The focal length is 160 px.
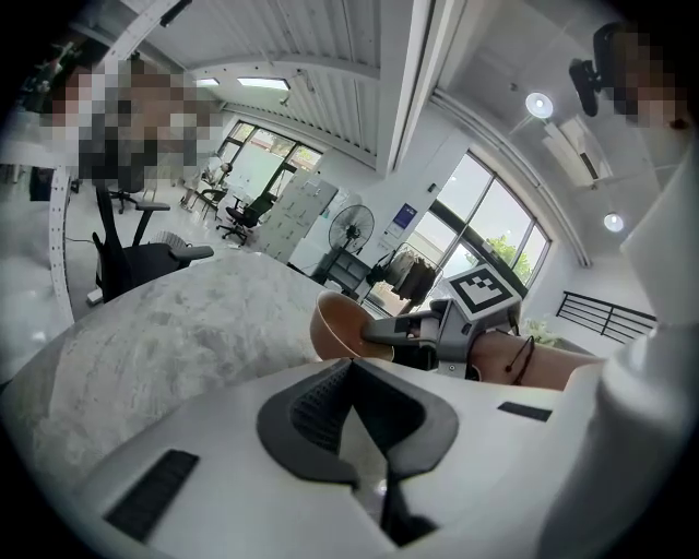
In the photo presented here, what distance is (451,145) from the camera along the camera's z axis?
8.818 feet

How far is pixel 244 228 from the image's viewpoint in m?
2.997

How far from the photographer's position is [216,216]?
295.6 centimetres

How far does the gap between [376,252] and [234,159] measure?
15.091 feet

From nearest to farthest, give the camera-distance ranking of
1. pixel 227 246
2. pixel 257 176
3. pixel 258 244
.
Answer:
pixel 227 246 < pixel 258 244 < pixel 257 176

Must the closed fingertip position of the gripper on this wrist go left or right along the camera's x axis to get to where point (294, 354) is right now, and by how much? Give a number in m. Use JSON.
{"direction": "left", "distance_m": 0.079}

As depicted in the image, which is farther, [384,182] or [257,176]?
[257,176]

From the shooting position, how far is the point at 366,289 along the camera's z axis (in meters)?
3.280

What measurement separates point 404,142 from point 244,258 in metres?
2.861

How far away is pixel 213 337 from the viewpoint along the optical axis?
0.457 feet

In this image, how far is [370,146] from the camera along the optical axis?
103.46 inches

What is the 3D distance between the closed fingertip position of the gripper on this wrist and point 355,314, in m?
0.114

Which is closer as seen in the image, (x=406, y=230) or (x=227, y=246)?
(x=227, y=246)

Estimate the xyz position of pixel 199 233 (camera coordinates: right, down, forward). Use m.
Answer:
(-2.447, -0.754, 2.091)

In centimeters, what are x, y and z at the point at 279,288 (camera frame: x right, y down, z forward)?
(-14.2, 1.9, 31.7)

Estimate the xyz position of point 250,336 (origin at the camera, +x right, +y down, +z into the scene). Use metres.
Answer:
(-0.119, 0.070, 0.176)

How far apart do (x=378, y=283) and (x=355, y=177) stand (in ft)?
7.335

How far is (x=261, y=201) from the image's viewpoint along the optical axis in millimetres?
3048

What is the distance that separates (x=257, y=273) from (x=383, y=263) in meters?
2.989

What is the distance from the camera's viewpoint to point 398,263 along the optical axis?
310.2 cm

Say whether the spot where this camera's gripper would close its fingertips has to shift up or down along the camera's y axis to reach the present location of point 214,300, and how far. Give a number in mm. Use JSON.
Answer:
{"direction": "up", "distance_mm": 25}

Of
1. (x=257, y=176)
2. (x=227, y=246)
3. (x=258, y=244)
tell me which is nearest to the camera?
(x=227, y=246)

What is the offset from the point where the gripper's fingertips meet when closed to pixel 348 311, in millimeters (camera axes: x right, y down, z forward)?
(-9, -9, 111)

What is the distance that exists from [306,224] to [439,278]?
298.4 centimetres

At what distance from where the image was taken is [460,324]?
0.456 ft

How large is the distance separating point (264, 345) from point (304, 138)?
4414 millimetres

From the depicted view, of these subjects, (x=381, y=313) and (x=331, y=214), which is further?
(x=381, y=313)
